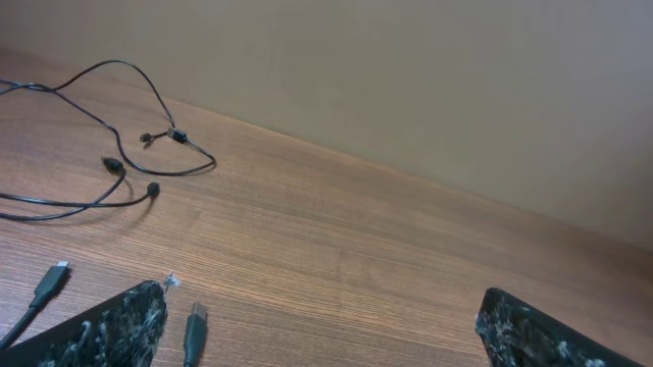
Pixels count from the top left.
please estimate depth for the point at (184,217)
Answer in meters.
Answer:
0.351
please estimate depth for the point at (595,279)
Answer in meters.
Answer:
0.550
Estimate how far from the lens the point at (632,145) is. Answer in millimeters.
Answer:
631
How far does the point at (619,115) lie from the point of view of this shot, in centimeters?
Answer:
60.1
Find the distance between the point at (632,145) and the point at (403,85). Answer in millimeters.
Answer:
467
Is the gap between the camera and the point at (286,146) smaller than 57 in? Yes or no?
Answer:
Yes.
